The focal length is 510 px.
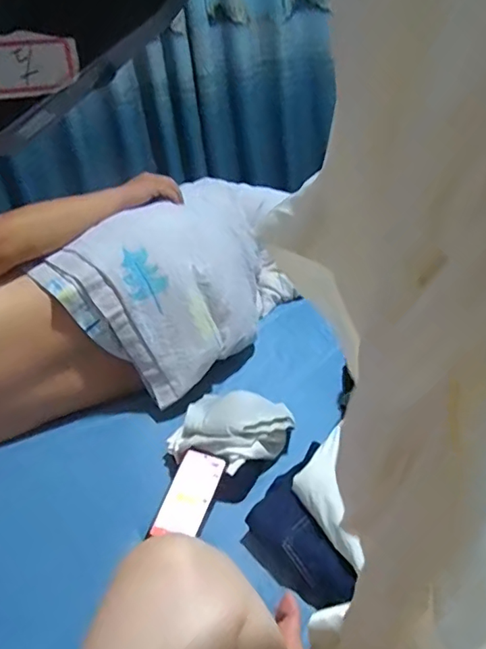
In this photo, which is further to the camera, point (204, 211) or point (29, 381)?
point (204, 211)

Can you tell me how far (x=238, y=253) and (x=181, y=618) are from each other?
2.403 feet

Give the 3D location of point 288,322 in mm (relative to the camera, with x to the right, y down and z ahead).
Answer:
(107, -4, 1196)

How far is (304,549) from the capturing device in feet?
2.25

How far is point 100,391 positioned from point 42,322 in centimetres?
20.2

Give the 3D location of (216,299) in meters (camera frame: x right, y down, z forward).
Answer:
(-0.051, -0.049, 0.978)

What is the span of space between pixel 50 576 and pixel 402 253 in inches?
32.46

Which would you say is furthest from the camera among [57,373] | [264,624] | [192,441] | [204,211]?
[204,211]

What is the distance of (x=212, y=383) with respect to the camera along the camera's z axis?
105.1 centimetres

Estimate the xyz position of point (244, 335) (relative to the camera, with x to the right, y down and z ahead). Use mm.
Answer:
(2, 22, 1023)

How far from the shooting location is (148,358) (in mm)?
936

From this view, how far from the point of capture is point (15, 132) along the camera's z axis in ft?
0.44

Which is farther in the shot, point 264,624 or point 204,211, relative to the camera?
point 204,211

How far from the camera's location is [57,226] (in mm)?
929

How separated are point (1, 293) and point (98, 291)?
17.0 cm

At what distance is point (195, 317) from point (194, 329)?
0.075ft

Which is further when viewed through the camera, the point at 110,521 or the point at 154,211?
the point at 154,211

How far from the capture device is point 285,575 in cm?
68.6

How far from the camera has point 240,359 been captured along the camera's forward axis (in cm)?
109.7

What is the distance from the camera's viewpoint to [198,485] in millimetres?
805

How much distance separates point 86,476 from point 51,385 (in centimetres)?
17.6

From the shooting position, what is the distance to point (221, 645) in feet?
1.46

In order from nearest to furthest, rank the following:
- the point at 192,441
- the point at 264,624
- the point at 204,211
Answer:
the point at 264,624 → the point at 192,441 → the point at 204,211
